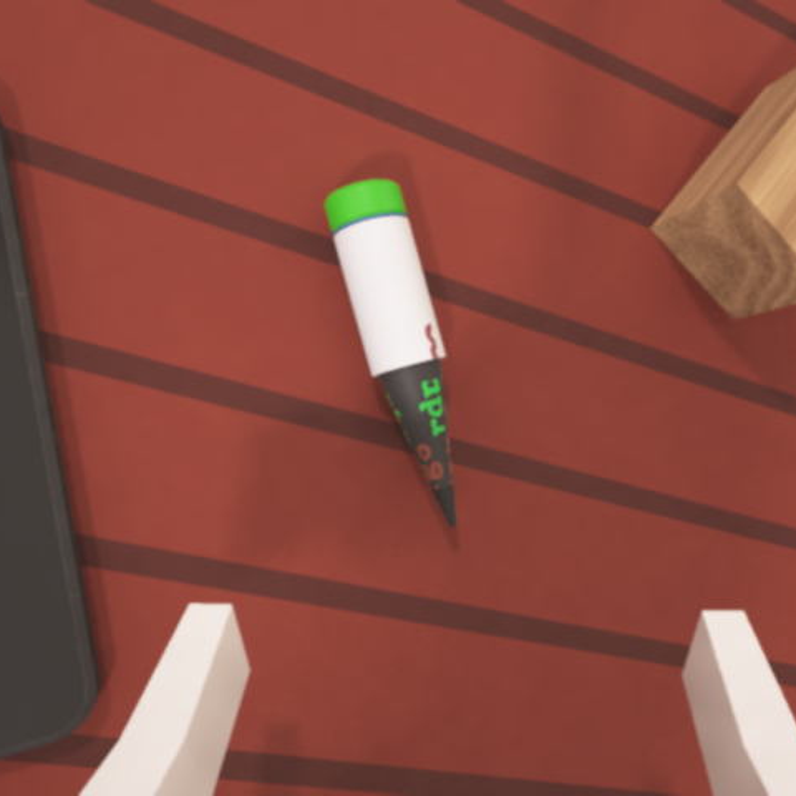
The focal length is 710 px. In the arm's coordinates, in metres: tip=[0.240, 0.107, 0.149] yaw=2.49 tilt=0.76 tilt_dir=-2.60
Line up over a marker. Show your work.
Marker: at (395, 320)
Spot straight below the gripper: (396, 586)
Gap right in the picture ≈ -0.007 m
Gap up in the picture ≈ 0.065 m
Picture right, in the arm's axes = (cos(yaw), sin(yaw)) = (cos(2.49), sin(2.49)) = (-0.795, 0.606)
Picture up, in the arm's axes = (-sin(yaw), cos(yaw)) = (-0.606, -0.795)
Move = gap right × picture right + gap up × picture up = -0.007 × (-0.795, 0.606) + 0.065 × (-0.606, -0.795) = (-0.034, -0.056) m
Target = tip + move = (0.240, 0.107) + (-0.034, -0.056) = (0.206, 0.051) m
Distance to move = √((-0.034)² + (-0.056)²) = 0.066 m
Lined up before moving (within 0.02 m)? 0.066 ≥ 0.02, so no
